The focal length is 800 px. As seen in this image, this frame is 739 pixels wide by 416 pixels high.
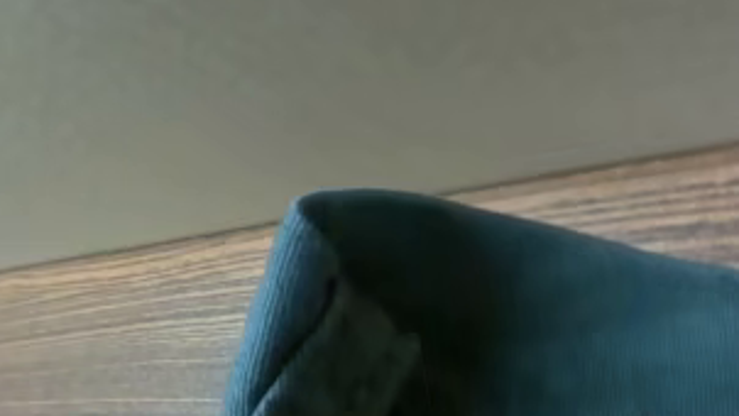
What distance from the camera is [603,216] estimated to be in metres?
0.214

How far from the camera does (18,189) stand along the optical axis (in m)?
0.267

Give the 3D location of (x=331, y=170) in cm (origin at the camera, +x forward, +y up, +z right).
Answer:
(22.6, 1.1, -1.1)

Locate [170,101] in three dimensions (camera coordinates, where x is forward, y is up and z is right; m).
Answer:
(0.189, 0.026, -0.049)

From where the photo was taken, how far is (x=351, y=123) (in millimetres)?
195

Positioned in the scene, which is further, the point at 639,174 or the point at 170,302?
the point at 170,302

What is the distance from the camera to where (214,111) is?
192mm

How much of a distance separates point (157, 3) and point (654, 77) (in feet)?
0.321

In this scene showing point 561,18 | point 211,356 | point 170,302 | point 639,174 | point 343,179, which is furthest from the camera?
point 170,302

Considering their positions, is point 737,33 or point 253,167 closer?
point 737,33

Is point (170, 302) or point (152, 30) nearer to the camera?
point (152, 30)

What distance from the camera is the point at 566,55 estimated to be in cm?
15.8

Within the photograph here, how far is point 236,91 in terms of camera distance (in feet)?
0.592

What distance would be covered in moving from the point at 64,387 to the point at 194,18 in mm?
246

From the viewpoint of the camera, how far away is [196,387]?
0.287 metres

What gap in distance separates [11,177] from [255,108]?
0.112m

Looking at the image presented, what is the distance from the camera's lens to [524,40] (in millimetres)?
153

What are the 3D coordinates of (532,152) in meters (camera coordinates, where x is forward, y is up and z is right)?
(0.207, 0.014, 0.040)

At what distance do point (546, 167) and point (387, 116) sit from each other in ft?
0.167

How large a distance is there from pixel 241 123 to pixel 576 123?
7.9 cm

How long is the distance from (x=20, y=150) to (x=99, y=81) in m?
0.064

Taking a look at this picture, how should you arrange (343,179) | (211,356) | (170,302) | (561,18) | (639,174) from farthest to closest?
(170,302), (211,356), (343,179), (639,174), (561,18)

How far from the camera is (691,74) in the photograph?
16.4cm
